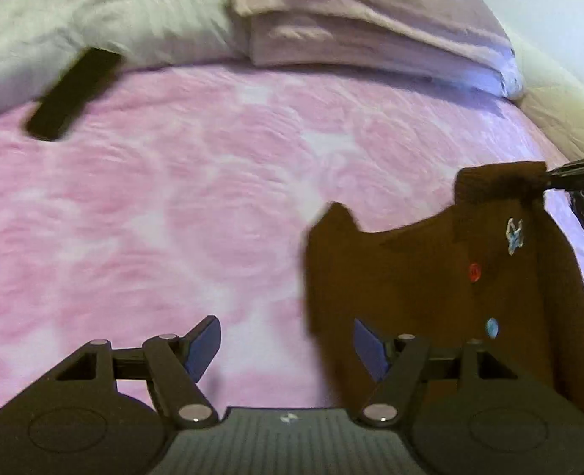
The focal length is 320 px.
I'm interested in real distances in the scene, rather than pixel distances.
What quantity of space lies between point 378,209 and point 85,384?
319 mm

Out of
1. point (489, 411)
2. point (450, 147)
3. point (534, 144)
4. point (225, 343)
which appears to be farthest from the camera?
point (534, 144)

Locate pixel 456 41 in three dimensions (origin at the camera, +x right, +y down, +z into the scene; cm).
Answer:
(36.8, -44.2, 52.8)

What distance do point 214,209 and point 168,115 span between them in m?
0.163

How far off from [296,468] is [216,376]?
170 mm

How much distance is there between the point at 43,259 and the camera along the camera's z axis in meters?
0.206

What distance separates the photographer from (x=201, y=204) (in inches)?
11.00

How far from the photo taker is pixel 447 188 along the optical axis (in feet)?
1.310

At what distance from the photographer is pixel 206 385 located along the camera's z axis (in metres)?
0.190

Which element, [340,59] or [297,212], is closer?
[297,212]

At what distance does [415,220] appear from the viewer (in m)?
0.340

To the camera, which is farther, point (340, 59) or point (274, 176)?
point (340, 59)

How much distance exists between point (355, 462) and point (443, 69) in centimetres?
76.7

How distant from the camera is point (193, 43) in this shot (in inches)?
14.93

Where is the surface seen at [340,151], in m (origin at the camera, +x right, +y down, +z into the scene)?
(0.060, -0.108, 0.378)

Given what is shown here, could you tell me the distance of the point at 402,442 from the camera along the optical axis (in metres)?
0.049

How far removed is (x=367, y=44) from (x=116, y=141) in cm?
43.9

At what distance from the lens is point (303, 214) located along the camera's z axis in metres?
0.301

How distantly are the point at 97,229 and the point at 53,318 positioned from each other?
0.089m

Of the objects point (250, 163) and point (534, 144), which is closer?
point (250, 163)

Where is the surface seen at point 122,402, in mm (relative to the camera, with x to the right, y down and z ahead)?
(-39, 37, 56)

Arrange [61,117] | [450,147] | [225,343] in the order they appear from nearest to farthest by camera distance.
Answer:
[225,343], [61,117], [450,147]

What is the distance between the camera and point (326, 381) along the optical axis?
0.212m
